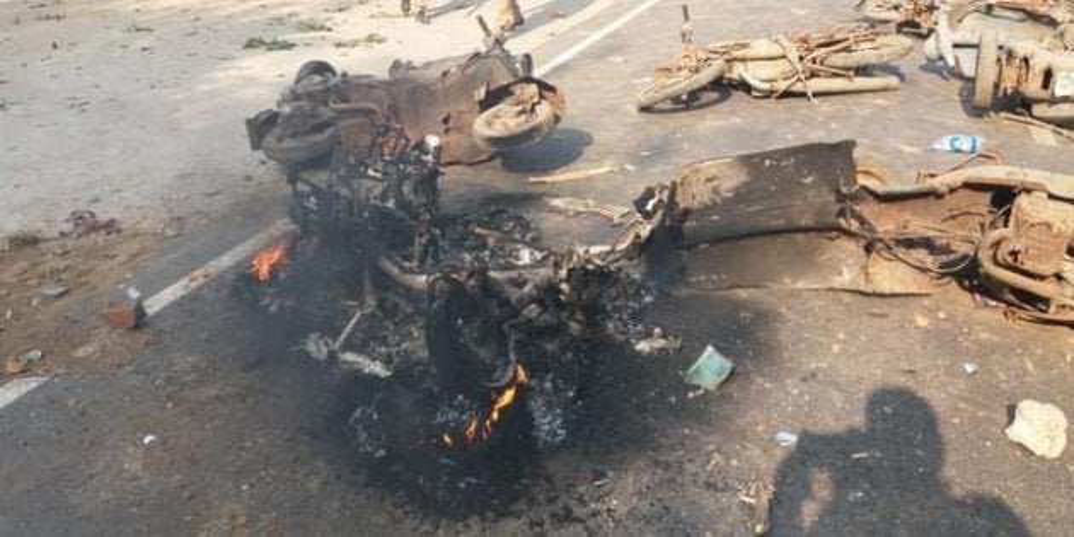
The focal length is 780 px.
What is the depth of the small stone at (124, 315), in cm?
531.6
